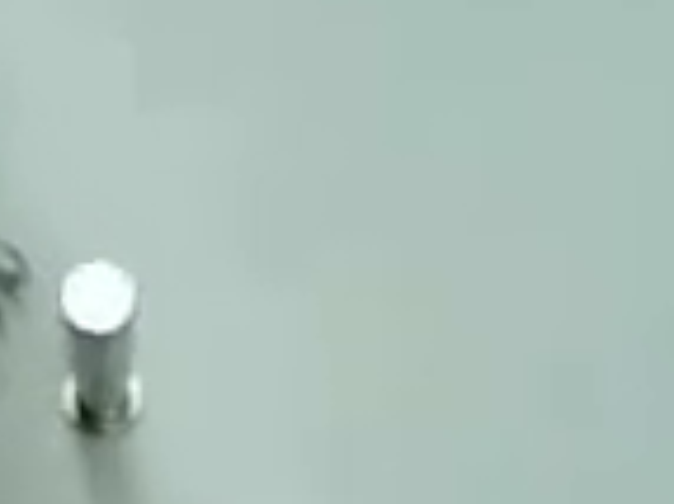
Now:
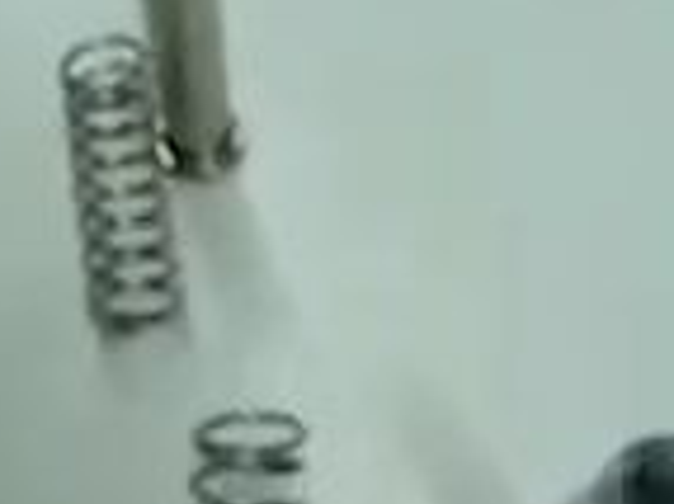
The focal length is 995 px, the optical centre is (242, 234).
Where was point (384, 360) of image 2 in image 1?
[33, 228]
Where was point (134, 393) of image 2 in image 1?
out of view
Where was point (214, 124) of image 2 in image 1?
out of view
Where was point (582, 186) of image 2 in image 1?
[207, 130]
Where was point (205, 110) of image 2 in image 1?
out of view
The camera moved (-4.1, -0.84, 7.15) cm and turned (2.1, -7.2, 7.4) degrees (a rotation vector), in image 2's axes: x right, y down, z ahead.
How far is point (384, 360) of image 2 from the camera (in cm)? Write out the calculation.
Match in image 1: (33, 228)
Lens distortion: small
Without the rotation = (33, 228) rotated by (-2.1, 7.2, -7.4) degrees = (164, 283)
Parallax in x = 164 - 384 = -220 px
Pixels from centre = 164 - 242 = -78 px
Depth = (focal length × move right - pixels from centre × move ahead) / parallax = (995 × (-4.1) - (-78) × 7.15) / (-220) = (-4079.5 - (-557.7)) / (-220) = -3521.8 / (-220) = 16.0 cm
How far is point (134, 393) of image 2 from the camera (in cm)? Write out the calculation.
Match in image 1: out of view, so can't triangulate
Depth by eye ≈ 15.3 cm
